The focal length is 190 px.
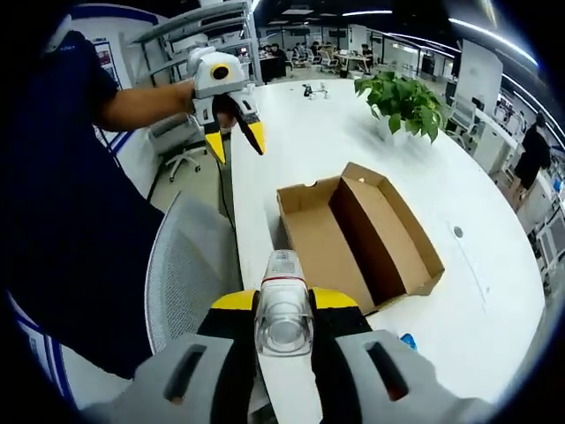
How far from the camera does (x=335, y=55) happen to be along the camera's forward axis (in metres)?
4.08

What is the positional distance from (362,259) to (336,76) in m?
5.56

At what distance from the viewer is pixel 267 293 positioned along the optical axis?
9.4 cm

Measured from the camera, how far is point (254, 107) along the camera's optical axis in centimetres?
24.5

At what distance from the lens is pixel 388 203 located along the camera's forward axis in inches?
16.99

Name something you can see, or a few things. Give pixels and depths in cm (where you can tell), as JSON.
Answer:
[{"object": "clear plastic bottle", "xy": [284, 283]}, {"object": "potted plant", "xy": [402, 101], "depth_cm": 44.9}, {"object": "grey mesh chair", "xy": [190, 265]}, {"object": "white table", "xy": [353, 132], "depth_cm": 70.1}, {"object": "cardboard shoe box", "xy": [362, 234], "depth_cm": 35.5}]

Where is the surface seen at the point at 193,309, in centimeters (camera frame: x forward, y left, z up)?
(25.7, 15.3, -17.2)

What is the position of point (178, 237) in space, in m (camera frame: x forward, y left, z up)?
(0.303, 0.193, -0.053)

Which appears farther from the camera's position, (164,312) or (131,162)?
(131,162)

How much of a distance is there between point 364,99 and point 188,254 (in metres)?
1.30

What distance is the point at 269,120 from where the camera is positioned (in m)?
0.83

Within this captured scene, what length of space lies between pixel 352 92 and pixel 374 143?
790 mm

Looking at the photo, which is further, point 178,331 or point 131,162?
point 131,162

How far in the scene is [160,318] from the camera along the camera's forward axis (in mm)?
194

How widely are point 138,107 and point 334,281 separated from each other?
0.51 meters

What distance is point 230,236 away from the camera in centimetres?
44.9

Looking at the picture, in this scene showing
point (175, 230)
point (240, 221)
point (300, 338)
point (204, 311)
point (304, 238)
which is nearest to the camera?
point (300, 338)

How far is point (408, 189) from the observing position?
1.569ft
